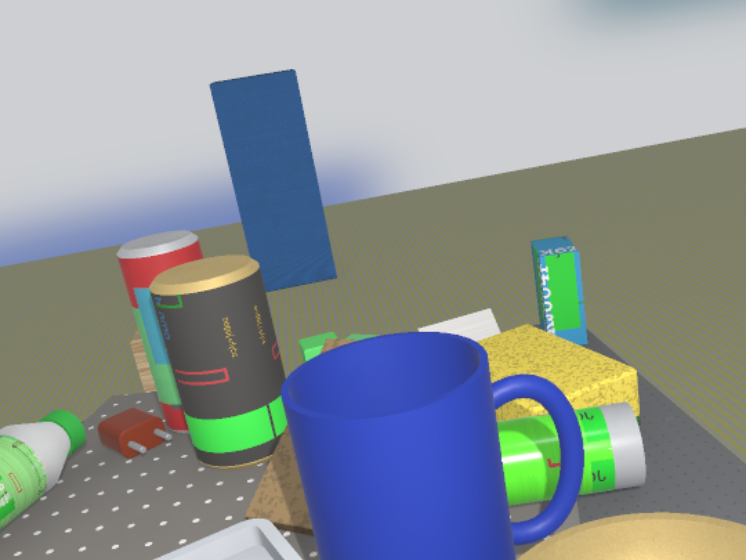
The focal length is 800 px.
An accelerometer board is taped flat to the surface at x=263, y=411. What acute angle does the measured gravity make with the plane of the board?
0 deg
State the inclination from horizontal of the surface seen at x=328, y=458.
90 deg
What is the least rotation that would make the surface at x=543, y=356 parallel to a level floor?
0 deg
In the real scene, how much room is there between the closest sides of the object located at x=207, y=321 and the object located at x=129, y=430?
0.020 meters
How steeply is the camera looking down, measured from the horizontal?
16 deg
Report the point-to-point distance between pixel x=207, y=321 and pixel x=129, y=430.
0.123 meters
